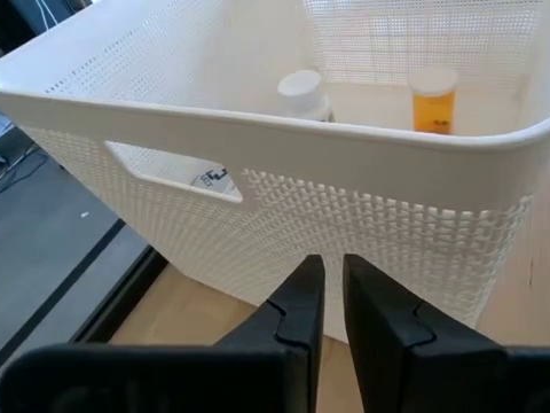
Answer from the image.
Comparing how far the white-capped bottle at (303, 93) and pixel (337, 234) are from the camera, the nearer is pixel (337, 234).
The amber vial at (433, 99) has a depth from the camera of 34.6 centimeters.
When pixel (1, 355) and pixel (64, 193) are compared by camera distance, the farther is pixel (64, 193).
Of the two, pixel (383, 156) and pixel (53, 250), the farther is pixel (53, 250).
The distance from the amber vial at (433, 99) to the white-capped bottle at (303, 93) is 12.7 centimeters.
